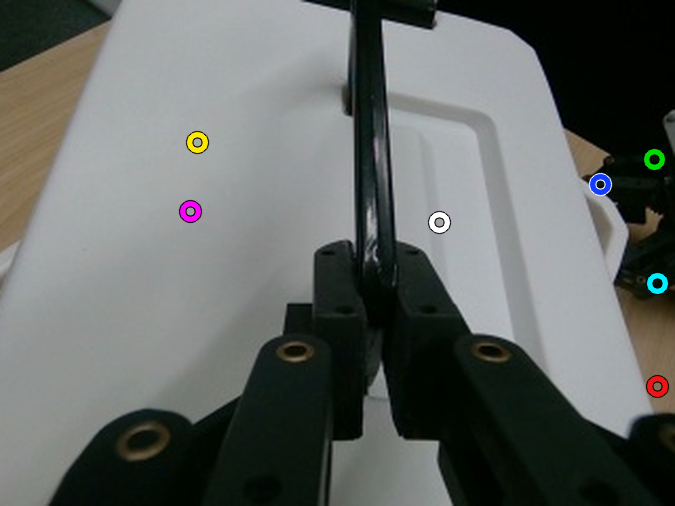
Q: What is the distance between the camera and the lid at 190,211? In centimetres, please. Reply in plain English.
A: Estimated at 15.3 centimeters.
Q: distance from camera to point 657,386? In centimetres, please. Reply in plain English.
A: Estimated at 33.1 centimeters.
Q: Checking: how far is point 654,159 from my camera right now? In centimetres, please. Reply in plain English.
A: Its depth is about 33.1 centimeters.
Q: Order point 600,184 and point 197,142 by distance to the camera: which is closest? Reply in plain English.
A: Point 197,142 is closest.
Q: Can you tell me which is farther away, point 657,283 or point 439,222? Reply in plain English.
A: Point 657,283 lies farther out.
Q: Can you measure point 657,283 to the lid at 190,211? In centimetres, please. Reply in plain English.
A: 30.1 centimeters or so.
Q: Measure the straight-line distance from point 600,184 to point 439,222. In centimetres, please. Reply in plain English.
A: Around 22.6 centimeters, point to point.
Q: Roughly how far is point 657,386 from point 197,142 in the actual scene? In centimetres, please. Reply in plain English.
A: ~35.0 centimeters
